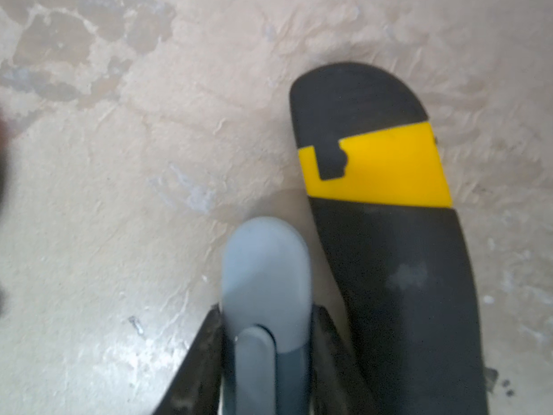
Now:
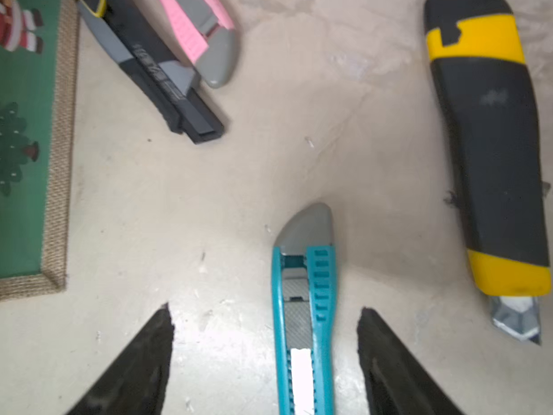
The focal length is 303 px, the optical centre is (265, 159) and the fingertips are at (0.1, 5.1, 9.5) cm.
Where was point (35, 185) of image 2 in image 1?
out of view
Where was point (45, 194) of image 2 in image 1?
out of view
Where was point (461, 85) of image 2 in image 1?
[355, 252]
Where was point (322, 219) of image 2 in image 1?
out of view
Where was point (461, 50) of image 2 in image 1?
[351, 190]
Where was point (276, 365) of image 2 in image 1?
out of view
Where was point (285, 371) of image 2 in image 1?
out of view
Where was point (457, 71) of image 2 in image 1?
[347, 228]
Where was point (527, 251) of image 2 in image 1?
out of view
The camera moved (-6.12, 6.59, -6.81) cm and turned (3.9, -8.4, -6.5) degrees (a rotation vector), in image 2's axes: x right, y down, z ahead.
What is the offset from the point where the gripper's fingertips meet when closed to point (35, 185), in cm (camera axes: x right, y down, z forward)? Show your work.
Match in image 1: out of view, so can't triangulate
Depth ≈ 20.3 cm
Right of the camera = (x − centre x) × depth ÷ focal length = (35 − 265) × 20.3 ÷ 303 = -15.4 cm
Down from the camera = (y − centre y) × depth ÷ focal length = (185 − 159) × 20.3 ÷ 303 = 1.7 cm
Offset = (right, down, depth) − fingertips = (-15.4, 1.7, 20.3) − (0.1, 5.1, 9.5) = (-15.5, -3.4, 10.8) cm
Is that point where the fingertips would close? no
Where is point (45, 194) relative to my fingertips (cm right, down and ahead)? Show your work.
Match in image 1: out of view, so can't triangulate
Depth ≈ 20.5 cm
Right of the camera ≈ -15.0 cm
Down from the camera ≈ 2.2 cm
Offset = (right, down, depth) − fingertips = (-15.0, 2.2, 20.5) − (0.1, 5.1, 9.5) = (-15.1, -2.9, 11.0) cm
Is that point where the fingertips would close? no
